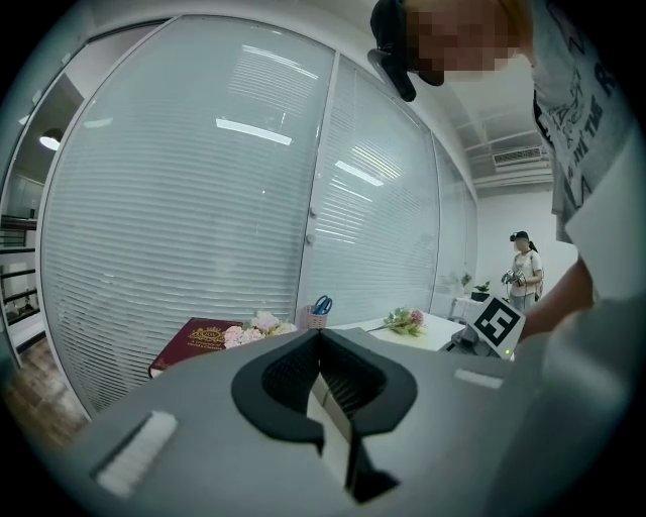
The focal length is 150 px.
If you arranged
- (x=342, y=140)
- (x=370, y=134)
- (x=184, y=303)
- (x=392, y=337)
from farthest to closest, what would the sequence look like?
1. (x=370, y=134)
2. (x=342, y=140)
3. (x=392, y=337)
4. (x=184, y=303)

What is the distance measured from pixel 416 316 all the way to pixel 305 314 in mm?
451

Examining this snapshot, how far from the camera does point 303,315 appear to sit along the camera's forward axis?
462mm

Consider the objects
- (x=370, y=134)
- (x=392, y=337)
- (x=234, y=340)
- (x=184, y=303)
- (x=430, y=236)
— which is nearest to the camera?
(x=234, y=340)

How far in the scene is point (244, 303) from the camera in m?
0.437

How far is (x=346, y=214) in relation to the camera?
0.603 metres

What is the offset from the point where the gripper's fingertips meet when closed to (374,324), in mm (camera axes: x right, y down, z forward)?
(241, 257, 530)

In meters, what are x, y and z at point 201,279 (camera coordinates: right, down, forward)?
(-0.345, 0.065, 0.373)

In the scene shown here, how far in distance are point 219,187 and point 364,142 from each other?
0.682 meters

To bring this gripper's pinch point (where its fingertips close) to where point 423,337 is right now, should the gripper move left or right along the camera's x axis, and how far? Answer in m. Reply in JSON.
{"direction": "right", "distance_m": 0.412}

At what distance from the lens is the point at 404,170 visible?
79.4 centimetres

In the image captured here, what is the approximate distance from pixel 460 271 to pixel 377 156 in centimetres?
172.8

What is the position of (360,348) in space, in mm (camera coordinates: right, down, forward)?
(22, 51, 75)

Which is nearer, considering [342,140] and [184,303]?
[184,303]

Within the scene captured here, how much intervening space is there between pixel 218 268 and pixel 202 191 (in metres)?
0.233

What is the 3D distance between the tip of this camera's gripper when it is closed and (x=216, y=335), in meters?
0.350

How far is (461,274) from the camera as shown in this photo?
57.78 inches

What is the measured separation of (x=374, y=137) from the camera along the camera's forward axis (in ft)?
2.195

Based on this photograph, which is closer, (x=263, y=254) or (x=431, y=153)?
(x=263, y=254)

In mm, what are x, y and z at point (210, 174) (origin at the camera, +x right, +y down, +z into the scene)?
(-330, -249, 364)

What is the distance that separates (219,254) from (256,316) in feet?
0.705

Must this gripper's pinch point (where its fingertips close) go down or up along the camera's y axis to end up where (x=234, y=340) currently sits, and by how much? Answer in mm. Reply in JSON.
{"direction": "down", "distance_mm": 115}

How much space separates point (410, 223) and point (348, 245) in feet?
1.649

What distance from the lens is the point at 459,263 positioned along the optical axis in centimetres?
139.3

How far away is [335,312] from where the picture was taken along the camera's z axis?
610mm

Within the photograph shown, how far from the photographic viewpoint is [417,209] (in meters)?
0.870

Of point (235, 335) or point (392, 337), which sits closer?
point (235, 335)
